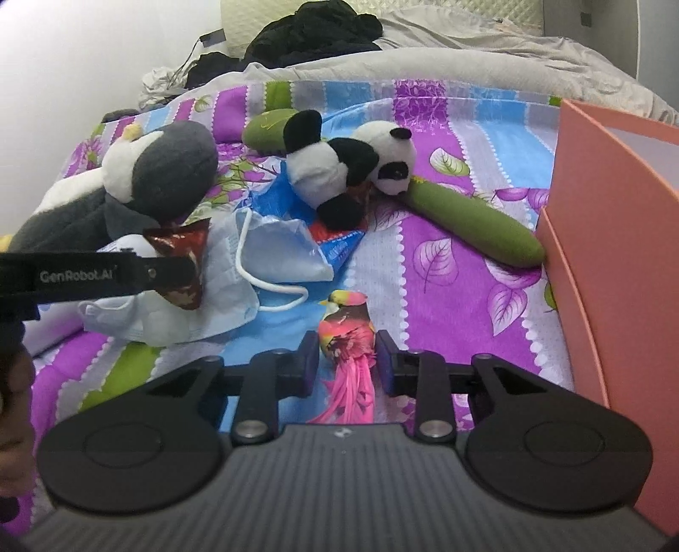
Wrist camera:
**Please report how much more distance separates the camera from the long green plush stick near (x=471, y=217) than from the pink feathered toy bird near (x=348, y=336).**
2.9 inches

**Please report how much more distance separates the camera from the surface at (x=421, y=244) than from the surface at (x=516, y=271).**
1.3 inches

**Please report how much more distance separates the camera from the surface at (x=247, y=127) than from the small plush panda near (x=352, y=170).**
7.6 inches

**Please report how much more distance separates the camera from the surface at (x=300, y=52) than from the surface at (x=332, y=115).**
10.7 inches

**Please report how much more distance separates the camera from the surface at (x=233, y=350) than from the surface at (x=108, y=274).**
3.2 inches

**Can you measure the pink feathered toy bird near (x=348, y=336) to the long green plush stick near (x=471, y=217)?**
5.4 inches

